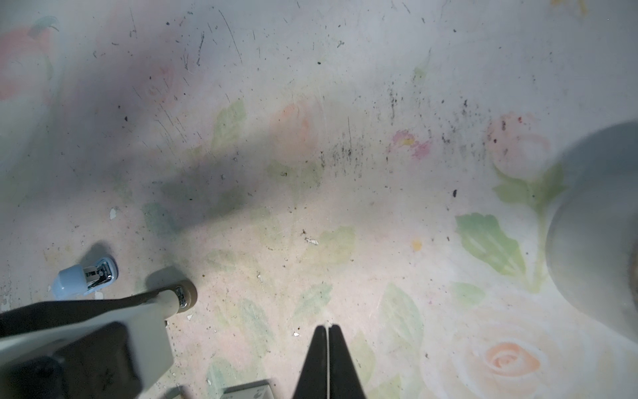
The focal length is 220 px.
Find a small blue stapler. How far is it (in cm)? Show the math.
Position in the image: (82, 278)
Edge pixels: (78, 264), (90, 292)
Span in the image = sqrt((90 - 78)**2 + (292 - 264)**2) = 30 px
Real span ~ 3.1 cm
Distance from the camera = focal length * real span / span in the image = 220 * 3.1 / 30 = 22.7 cm
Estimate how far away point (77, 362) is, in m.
0.069
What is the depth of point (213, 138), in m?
0.208
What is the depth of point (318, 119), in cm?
18.2
